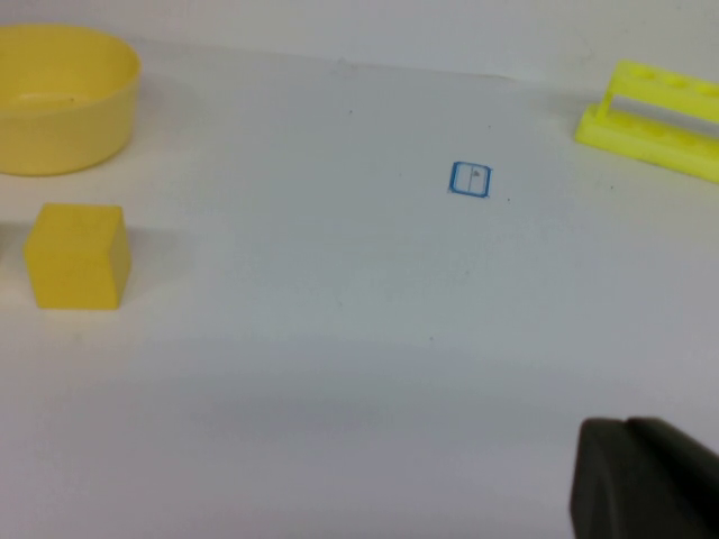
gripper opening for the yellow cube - 5.1 cm
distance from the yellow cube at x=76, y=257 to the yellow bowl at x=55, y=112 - 11.0 cm
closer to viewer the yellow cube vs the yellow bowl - the yellow cube
